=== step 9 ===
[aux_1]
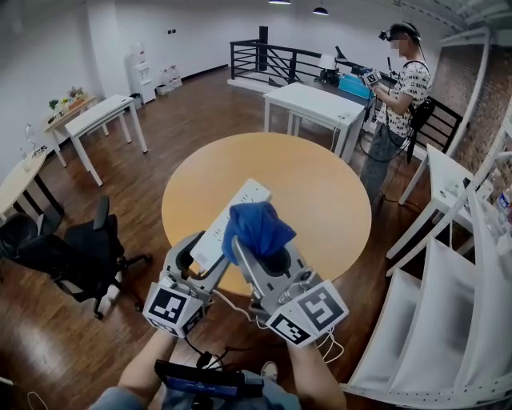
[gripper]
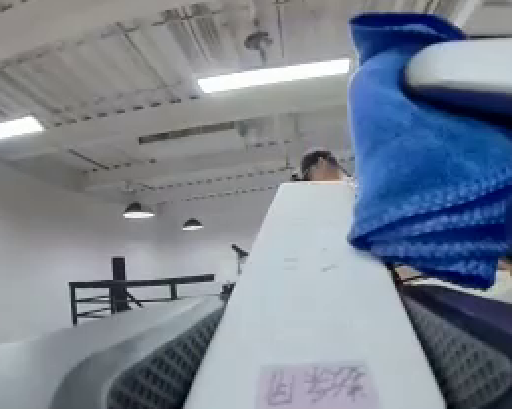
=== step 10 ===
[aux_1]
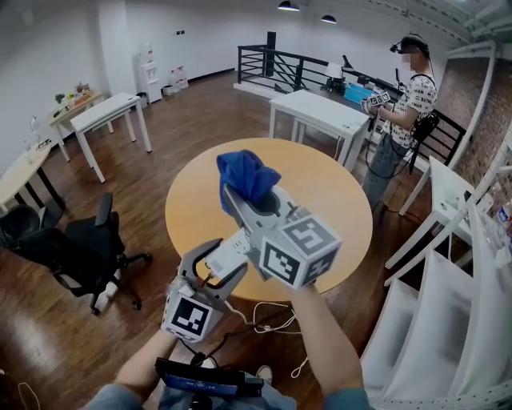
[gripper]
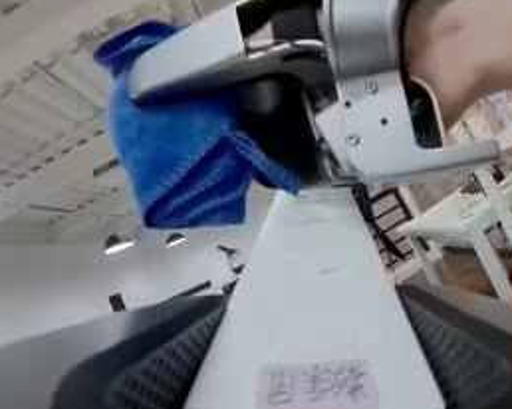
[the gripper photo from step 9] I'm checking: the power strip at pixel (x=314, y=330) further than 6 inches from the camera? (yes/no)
No
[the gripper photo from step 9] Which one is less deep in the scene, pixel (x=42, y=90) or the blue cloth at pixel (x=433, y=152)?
The blue cloth at pixel (x=433, y=152)
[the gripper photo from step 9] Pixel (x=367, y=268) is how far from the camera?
4.4 inches
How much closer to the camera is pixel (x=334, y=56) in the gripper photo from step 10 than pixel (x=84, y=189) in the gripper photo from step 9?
178.7 inches
